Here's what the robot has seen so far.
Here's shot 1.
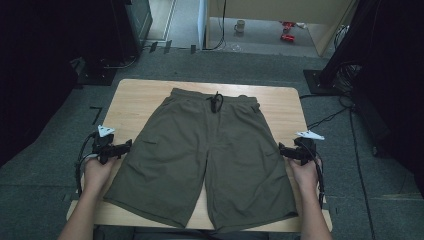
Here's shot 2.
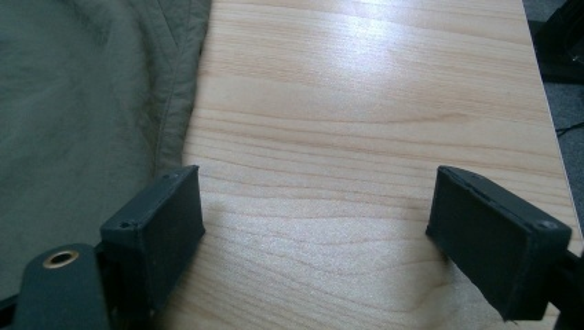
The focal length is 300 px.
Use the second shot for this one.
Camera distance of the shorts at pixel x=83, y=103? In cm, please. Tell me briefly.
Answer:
The depth is 12.8 cm.
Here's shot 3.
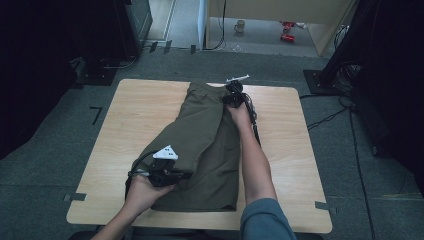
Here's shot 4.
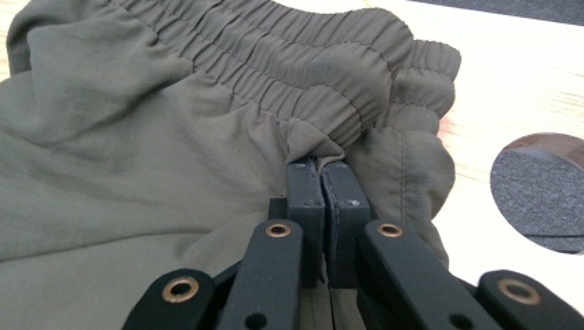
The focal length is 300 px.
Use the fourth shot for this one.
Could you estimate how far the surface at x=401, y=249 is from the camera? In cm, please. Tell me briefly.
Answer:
It's about 6.3 cm away.
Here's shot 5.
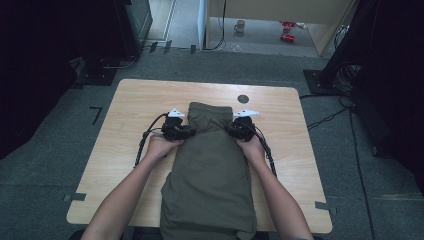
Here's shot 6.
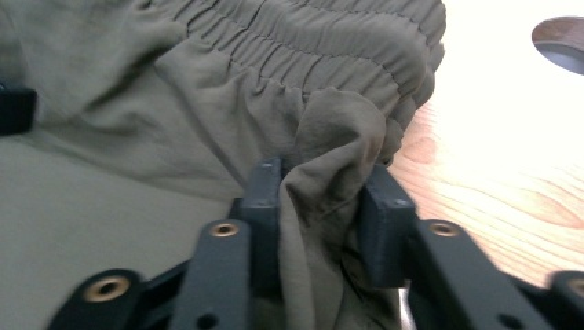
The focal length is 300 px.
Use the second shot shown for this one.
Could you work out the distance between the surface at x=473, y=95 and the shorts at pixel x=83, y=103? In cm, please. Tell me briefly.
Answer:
Looks like 16.8 cm.
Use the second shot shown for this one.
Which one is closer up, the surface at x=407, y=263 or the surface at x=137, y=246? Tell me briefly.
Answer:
The surface at x=137, y=246 is in front.
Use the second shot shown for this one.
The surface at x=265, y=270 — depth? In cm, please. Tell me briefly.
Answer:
Somewhere near 9.5 cm.
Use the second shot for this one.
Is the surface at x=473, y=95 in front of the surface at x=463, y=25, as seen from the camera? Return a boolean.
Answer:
True
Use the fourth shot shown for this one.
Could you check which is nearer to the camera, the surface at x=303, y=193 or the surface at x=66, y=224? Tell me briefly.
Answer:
The closer one is the surface at x=303, y=193.
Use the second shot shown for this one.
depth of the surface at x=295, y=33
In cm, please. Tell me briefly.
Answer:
About 15.1 cm.
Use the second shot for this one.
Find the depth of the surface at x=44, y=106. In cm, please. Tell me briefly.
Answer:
12.5 cm.
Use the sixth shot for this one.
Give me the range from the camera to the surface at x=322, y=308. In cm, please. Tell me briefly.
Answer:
Maybe 7.5 cm.
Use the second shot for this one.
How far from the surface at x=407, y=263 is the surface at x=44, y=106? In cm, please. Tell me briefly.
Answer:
Roughly 15.4 cm.
